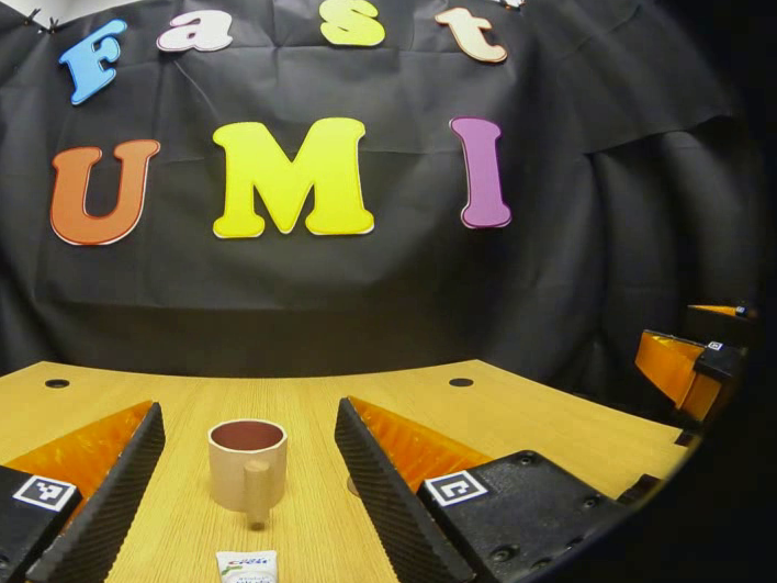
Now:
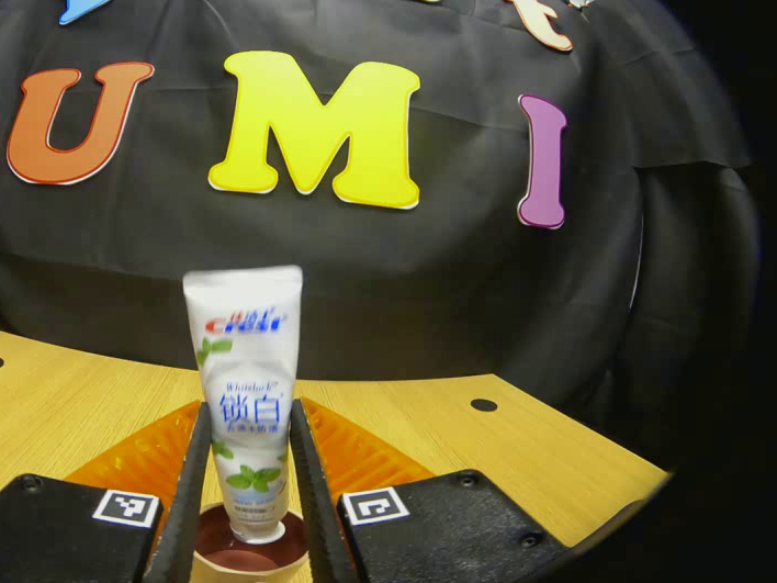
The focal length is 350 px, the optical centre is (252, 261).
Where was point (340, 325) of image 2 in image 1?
[330, 331]
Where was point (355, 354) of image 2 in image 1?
[345, 353]
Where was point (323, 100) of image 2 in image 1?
[290, 158]
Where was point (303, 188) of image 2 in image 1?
[284, 229]
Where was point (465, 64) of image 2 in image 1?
[405, 100]
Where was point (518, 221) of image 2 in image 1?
[464, 226]
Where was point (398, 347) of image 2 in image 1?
[381, 342]
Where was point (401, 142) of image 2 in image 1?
[354, 181]
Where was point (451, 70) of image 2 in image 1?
[393, 109]
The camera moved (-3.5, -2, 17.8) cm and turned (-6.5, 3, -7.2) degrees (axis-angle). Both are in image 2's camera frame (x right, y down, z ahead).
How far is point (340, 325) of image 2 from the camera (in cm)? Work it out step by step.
In image 1: (330, 331)
Lens distortion: too large to triangulate
Depth by eye ≈ 54.9 cm
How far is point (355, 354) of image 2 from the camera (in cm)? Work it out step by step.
In image 1: (345, 353)
Lens distortion: too large to triangulate
Depth by eye ≈ 55.4 cm
